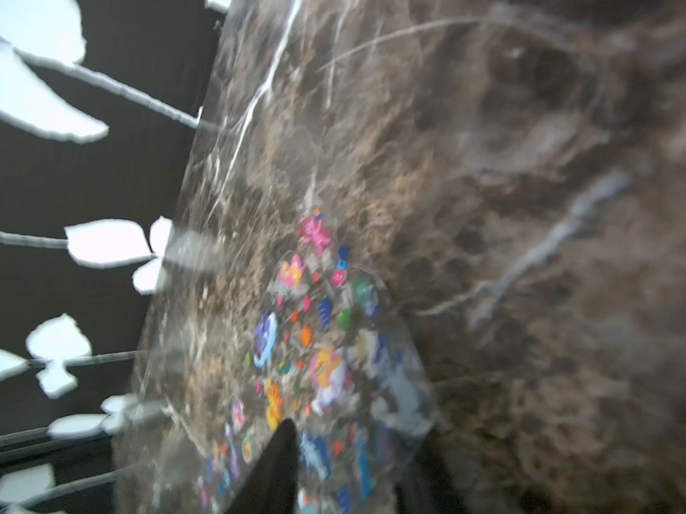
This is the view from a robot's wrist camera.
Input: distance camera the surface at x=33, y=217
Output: 32.5 cm
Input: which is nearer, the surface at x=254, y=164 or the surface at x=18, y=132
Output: the surface at x=254, y=164
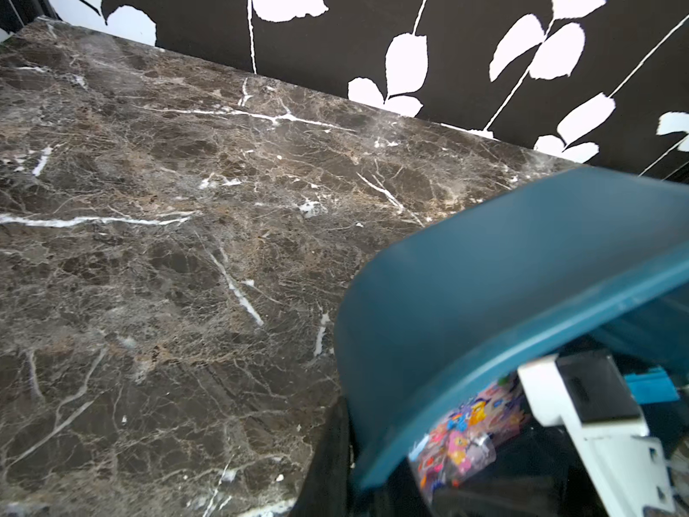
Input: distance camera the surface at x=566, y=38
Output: 42.3 cm
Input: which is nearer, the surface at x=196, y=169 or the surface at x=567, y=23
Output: the surface at x=196, y=169
